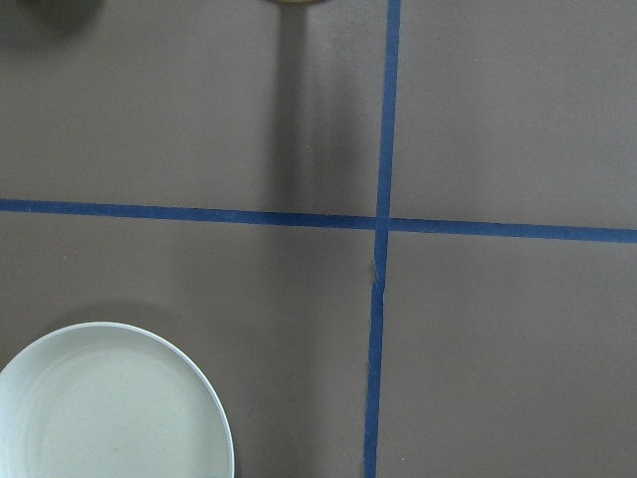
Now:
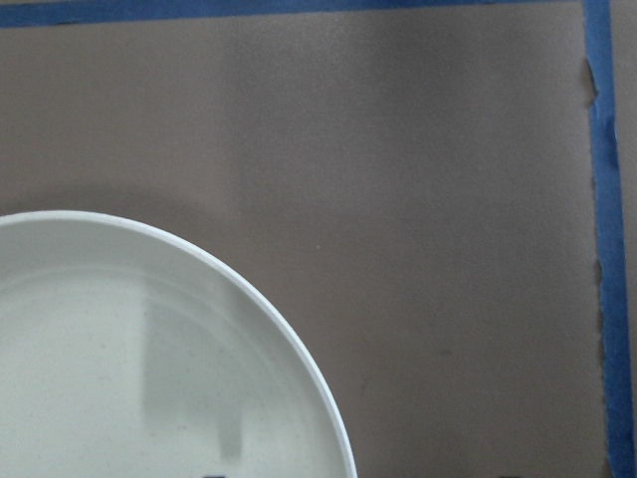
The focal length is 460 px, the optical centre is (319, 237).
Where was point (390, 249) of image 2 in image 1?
[268, 346]
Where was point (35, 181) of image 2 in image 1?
[97, 295]
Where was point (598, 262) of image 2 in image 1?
[368, 362]
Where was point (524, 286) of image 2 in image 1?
[331, 371]
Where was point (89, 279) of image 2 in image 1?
[120, 348]
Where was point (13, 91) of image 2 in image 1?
[89, 247]
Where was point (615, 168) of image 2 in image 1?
[382, 317]
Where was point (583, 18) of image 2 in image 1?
[374, 239]
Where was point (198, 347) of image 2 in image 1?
[170, 386]
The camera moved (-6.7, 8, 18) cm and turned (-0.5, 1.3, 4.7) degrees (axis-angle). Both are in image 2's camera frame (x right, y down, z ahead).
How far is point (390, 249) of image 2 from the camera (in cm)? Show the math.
Match in image 1: (268, 346)
Lens distortion: small
Without the rotation = (268, 346) rotated by (0.5, -1.3, -4.7) degrees = (266, 346)
Parallax in x = 266 - 390 = -124 px
Pixels from centre = 266 - 319 = -53 px
Depth = (focal length × move right - pixels from centre × move ahead) / parallax = (460 × (-6.7) - (-53) × 18) / (-124) = (-3082 - (-954)) / (-124) = -2128 / (-124) = 17.2 cm
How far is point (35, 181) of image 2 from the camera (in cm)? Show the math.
Match in image 1: (97, 295)
Lens distortion: small
Without the rotation = (97, 295) rotated by (0.5, -1.3, -4.7) degrees = (90, 310)
Parallax in y = 310 - 181 = 129 px
Pixels from centre = 310 - 237 = 73 px
Depth = (focal length × move down - pixels from centre × move ahead) / parallax = (460 × 8 - 73 × 18) / 129 = (3680 - 1314) / 129 = 2366 / 129 = 18.3 cm
